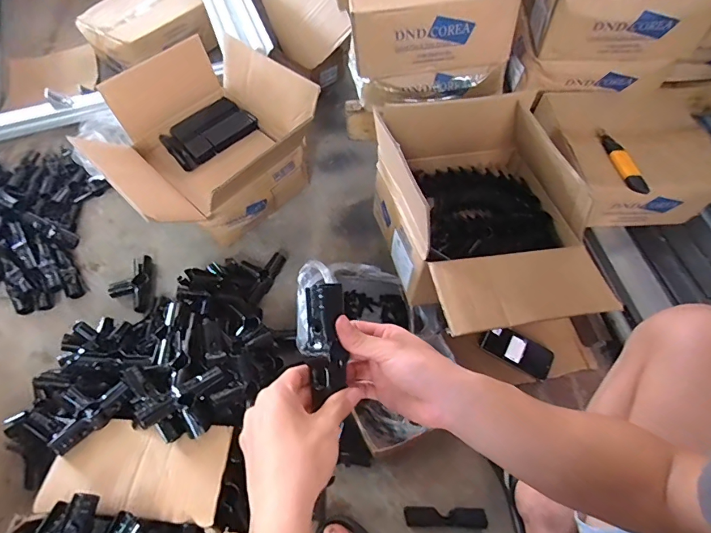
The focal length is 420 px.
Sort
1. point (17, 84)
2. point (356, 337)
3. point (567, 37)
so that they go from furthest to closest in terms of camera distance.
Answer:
1. point (17, 84)
2. point (567, 37)
3. point (356, 337)

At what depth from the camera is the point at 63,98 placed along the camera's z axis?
3.469 ft

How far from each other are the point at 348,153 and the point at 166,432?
82.4 centimetres

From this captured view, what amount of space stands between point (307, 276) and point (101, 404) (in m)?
0.402

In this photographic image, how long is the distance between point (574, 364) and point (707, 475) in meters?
0.545

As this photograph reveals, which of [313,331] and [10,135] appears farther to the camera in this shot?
[10,135]

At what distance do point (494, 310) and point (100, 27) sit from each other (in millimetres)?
1445

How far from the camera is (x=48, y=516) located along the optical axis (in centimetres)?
58.6

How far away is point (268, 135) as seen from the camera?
1107mm

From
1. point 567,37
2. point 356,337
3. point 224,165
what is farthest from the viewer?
point 224,165

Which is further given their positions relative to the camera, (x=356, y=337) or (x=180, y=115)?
(x=180, y=115)

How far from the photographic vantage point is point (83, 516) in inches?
22.39

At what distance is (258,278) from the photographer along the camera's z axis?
937 mm

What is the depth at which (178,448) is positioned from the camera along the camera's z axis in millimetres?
654

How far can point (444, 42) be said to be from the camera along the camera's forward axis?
0.848 m

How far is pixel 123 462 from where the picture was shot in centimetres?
64.0

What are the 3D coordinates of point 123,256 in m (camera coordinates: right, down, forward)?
(-0.550, -0.025, 0.999)

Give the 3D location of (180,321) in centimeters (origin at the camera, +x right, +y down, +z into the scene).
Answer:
(-32.0, 10.0, 77.2)

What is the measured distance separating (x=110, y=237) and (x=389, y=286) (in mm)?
698

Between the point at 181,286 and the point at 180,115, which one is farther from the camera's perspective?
the point at 180,115

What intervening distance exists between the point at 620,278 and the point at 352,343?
2.433 ft

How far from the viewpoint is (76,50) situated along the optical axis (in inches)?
57.49

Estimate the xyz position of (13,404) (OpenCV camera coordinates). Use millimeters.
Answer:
(-656, 264, 809)
